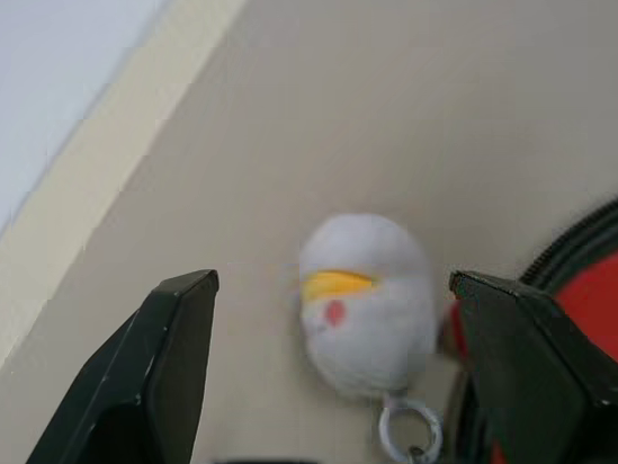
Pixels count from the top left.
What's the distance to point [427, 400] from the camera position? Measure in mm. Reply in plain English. Looks like 159 mm.
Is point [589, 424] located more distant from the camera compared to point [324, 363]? nope
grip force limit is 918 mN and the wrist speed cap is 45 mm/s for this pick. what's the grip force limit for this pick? the grip force limit is 918 mN.
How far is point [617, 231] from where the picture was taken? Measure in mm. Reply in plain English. 150 mm from the camera.
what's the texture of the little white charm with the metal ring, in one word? fuzzy
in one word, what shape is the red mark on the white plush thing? round
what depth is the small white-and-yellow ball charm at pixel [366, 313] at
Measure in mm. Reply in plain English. 144 mm, roughly.
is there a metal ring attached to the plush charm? yes, there is
